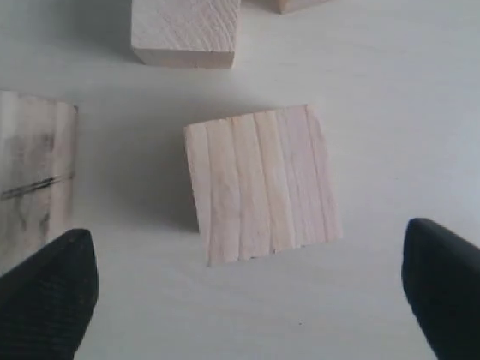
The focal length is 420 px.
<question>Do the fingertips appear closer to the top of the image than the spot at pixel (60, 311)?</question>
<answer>Yes.</answer>
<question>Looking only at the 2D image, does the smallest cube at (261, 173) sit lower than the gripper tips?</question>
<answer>No.</answer>
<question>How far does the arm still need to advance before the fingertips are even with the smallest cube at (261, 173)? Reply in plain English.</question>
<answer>Along where the gripper points, the separation between its tips and the smallest cube at (261, 173) is 6.2 cm.</answer>
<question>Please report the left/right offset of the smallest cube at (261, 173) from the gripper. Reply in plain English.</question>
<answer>In the left-right direction, the smallest cube at (261, 173) is displaced from the claw by 0.8 cm to the right.</answer>
